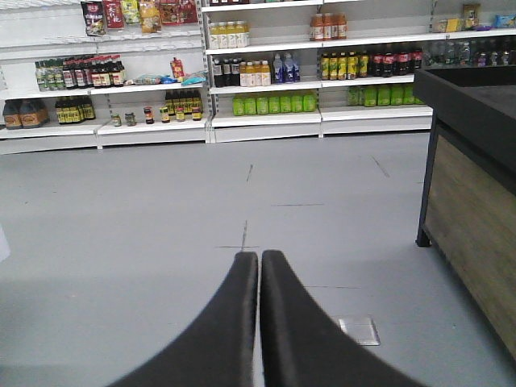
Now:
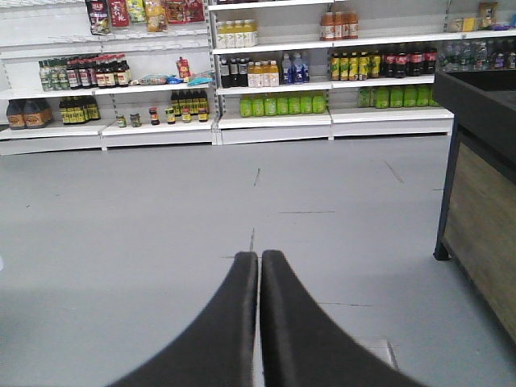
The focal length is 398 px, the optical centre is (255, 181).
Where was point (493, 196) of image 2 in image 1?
[466, 182]
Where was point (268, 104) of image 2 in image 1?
[261, 103]
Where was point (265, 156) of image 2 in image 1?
[257, 152]
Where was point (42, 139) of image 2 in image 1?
[38, 139]
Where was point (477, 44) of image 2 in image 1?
[461, 44]
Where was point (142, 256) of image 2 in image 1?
[139, 247]
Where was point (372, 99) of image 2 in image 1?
[360, 98]
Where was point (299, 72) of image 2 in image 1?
[290, 72]
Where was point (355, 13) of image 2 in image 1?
[343, 14]
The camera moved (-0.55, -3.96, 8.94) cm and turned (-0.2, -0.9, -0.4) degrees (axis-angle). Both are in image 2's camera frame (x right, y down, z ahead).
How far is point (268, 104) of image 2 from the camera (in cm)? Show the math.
Match in image 1: (261, 103)
Lens distortion: small
Corrected for the turn = (261, 103) rotated by (0.2, 0.9, 0.4) degrees = (268, 102)
Disparity in y = 102 - 104 = -2 px, too small to triangulate
Estimated depth ~ 325.0 cm
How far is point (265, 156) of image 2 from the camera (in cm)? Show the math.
Match in image 1: (257, 152)
Lens distortion: small
Corrected for the turn = (257, 152) rotated by (0.2, 0.9, 0.4) degrees = (263, 151)
Disparity in y = 151 - 156 = -5 px, too small to triangulate
Estimated depth ~ 290.6 cm
